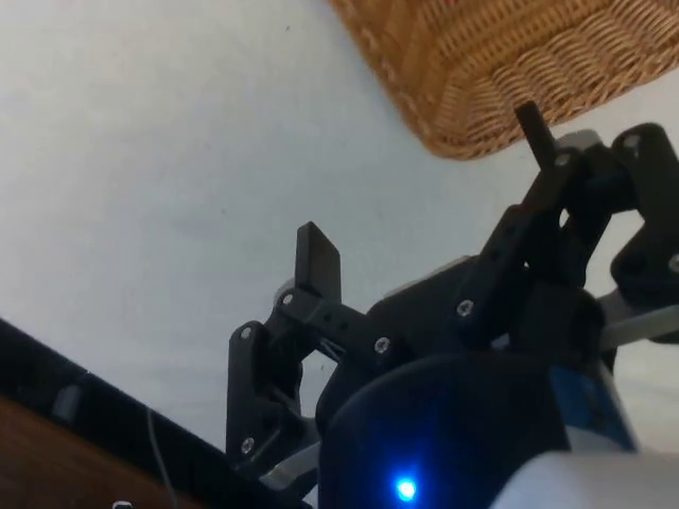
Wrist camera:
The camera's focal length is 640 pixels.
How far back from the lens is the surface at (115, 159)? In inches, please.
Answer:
20.7 in from the camera.
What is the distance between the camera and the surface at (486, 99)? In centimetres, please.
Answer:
44.7 cm or so.
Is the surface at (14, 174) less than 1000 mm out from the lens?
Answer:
Yes.
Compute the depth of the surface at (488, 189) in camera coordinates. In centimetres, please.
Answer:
Its depth is about 54.4 cm.
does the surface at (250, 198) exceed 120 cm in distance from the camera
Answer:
No.
